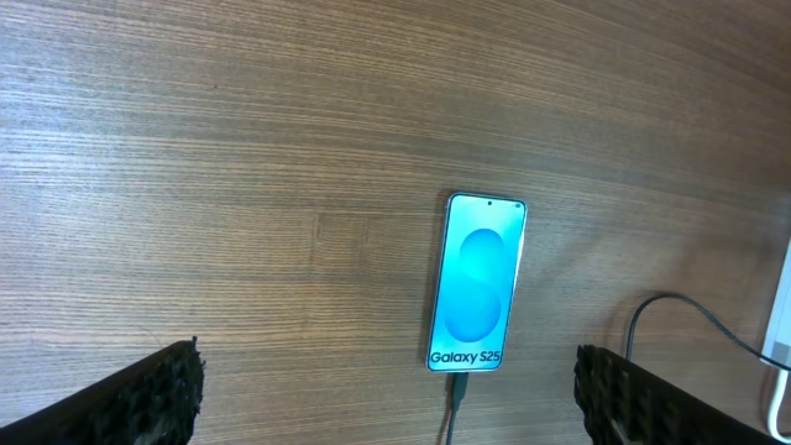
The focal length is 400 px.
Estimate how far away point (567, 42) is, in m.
0.331
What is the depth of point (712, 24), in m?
0.376
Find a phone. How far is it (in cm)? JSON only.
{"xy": [485, 218], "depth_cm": 31.8}
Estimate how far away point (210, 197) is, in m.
0.264
